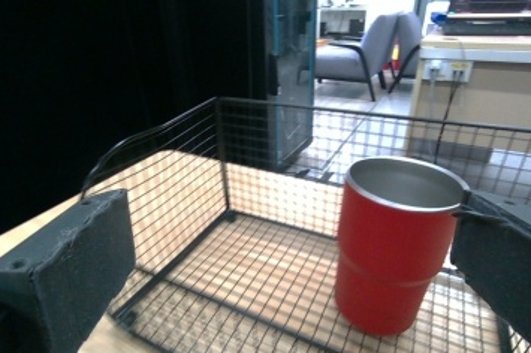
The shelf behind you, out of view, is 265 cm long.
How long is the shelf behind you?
The shelf behind you is 265 cm long.
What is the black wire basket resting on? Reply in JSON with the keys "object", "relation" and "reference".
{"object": "black wire basket", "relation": "on", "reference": "light wooden surface"}
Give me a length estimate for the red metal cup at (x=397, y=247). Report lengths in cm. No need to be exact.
15 cm
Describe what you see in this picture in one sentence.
A red cup with a silver rim is in or at a black wire mesh basket on a light wooden surface, between two dark gripper fingers, with grey chairs and a desk in the background.
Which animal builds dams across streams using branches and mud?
Beavers build dams across streams using branches and mud.
